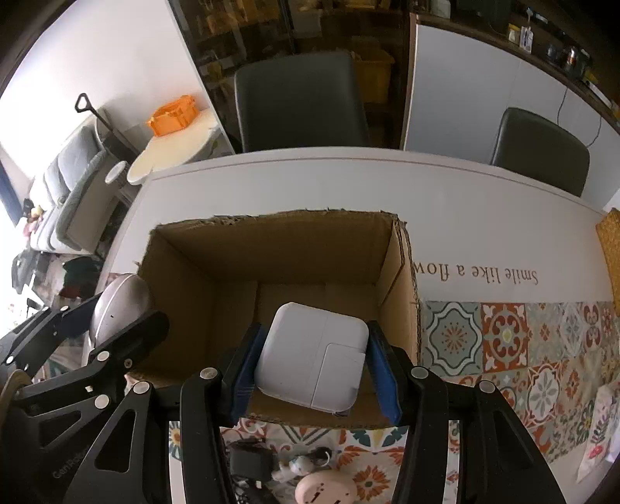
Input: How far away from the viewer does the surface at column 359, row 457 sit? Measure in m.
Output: 0.219 m.
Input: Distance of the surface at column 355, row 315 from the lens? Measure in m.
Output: 0.285 m.
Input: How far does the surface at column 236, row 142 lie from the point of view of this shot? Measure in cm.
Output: 108.9 cm.
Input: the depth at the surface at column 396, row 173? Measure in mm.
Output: 386 mm.
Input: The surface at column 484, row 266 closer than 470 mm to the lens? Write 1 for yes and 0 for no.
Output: 1
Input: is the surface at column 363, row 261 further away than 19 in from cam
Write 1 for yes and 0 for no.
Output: 0
